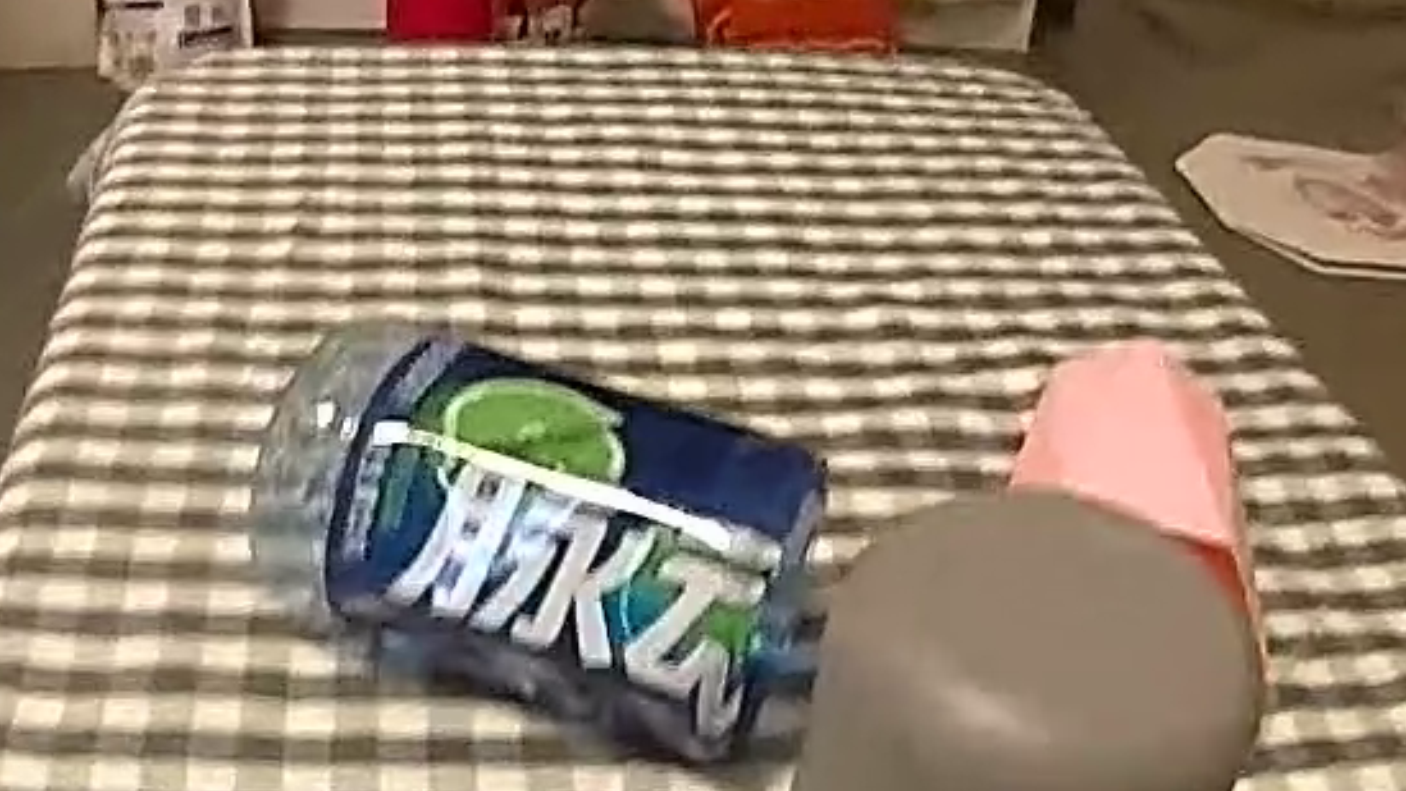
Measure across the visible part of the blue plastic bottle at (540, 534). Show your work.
Physical size ≈ 6.7 cm
Endpoints: (490, 688), (591, 382)
Apparent size = √((591 − 490)² + (688 − 382)²) = 322 px
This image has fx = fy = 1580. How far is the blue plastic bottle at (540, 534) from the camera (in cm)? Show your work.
Depth = focal length × physical size / apparent size = 1580 × 6.7 / 322 = 32.9 cm
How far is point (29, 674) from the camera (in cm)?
34.2
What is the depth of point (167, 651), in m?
0.35
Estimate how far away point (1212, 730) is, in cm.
20.6
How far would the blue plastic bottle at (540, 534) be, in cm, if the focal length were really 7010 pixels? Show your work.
Depth = focal length × physical size / apparent size = 7010 × 6.7 / 322 = 145.9 cm
